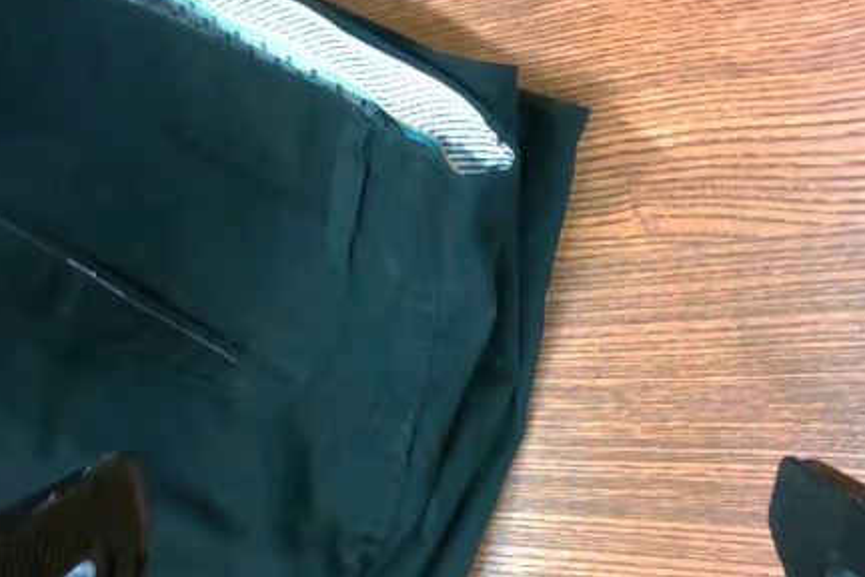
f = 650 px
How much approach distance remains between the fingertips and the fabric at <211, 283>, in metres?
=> 0.150 metres.
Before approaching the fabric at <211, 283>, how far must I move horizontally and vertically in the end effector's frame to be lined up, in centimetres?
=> Move the gripper 10.3 centimetres to the left and 4.6 centimetres down.
